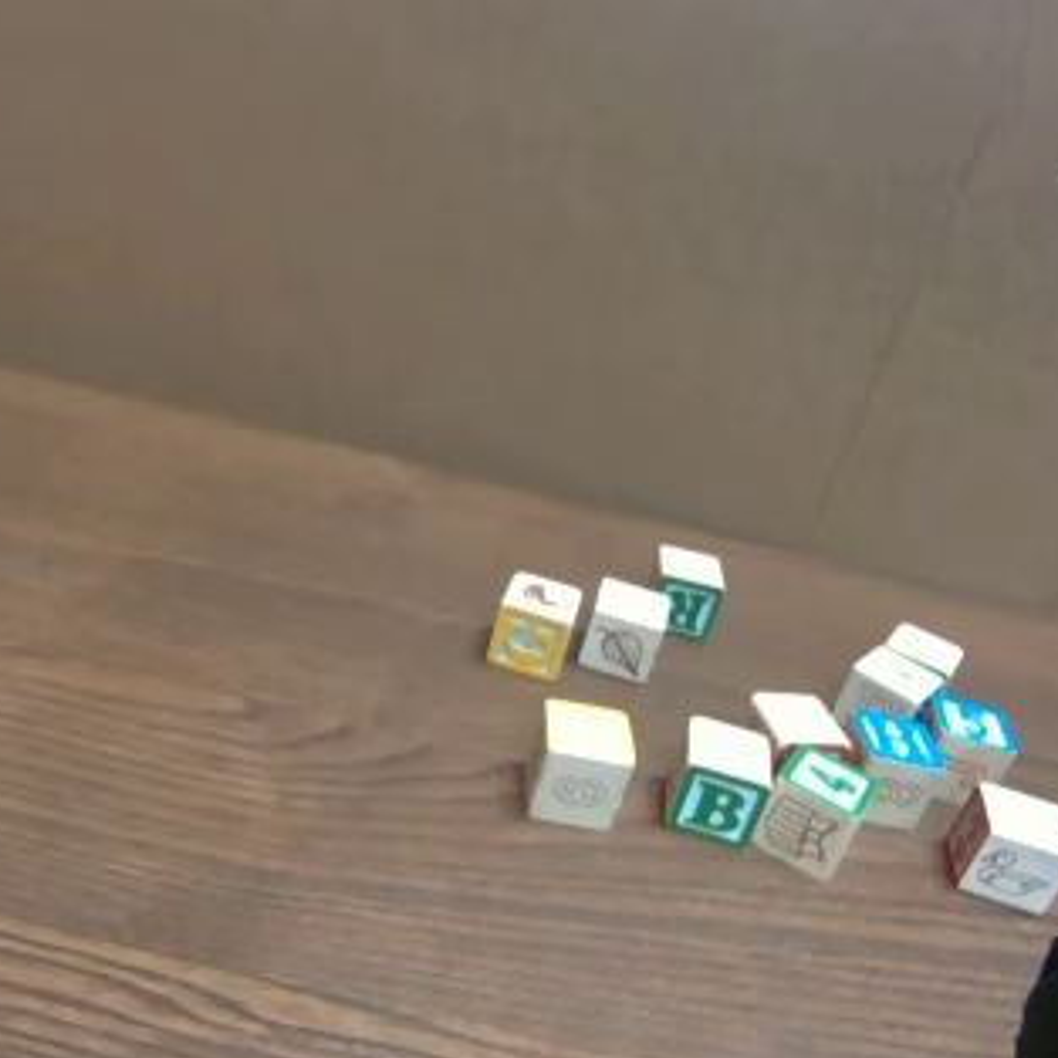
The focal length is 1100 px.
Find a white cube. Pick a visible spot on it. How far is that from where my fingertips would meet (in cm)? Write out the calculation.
Where the fingertips would meet: at (427, 997), depth ~ 9.5 cm
White cube: at (1008, 846), depth ~ 38.0 cm
Ahead = object depth - fingertip depth = 38.0 - 9.5 = 28.5 cm
Right of the fingertips ~ 19.9 cm
Down from the fingertips ~ 4.9 cm
Total distance = sqrt(ahead**2 + right**2 + down**2) = sqrt(28.5**2 + 19.9**2 + 4.9**2) = 35.1 cm
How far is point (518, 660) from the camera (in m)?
0.46
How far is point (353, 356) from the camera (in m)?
0.63
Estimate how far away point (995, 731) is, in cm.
43.5
